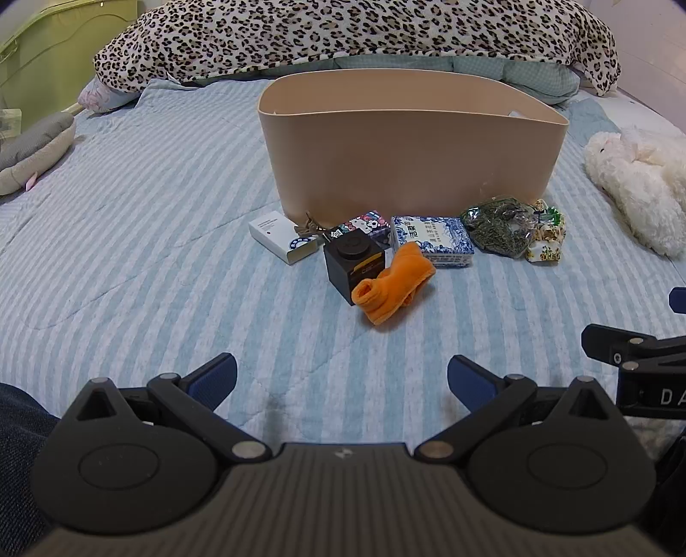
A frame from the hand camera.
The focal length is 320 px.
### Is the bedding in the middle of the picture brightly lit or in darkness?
Brightly lit

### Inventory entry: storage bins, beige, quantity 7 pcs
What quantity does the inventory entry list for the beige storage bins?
7 pcs

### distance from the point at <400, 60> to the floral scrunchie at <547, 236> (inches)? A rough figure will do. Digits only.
25

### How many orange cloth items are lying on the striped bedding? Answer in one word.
One

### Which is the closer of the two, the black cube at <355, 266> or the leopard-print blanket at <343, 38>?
black cube

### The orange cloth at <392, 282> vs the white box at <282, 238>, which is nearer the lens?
orange cloth

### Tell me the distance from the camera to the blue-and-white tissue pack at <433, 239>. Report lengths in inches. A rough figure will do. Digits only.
10

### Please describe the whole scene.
A robot gripper with two dark jaws faces a bed covered in blue and white striped bedding. A beige open container stands on the bed with a row of small items in front of it, including a black cube, a white box and an orange cloth. Leopard-print fabric lies behind the container, and something white and fluffy is on the right.

